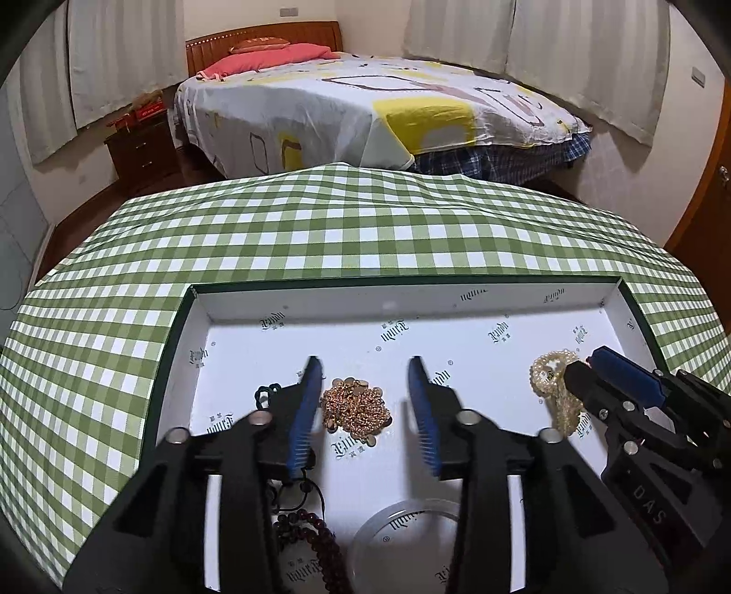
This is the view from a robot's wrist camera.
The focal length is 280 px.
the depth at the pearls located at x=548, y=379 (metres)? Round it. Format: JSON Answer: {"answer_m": 0.15}
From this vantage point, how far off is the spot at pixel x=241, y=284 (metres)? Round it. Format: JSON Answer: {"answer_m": 0.16}
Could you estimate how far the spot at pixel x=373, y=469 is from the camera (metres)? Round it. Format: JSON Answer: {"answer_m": 0.12}
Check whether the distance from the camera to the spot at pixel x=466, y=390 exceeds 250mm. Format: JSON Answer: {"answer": false}
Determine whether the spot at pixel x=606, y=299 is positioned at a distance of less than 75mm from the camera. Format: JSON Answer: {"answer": false}
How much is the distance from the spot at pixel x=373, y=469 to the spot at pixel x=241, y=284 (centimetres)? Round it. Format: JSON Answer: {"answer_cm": 13}
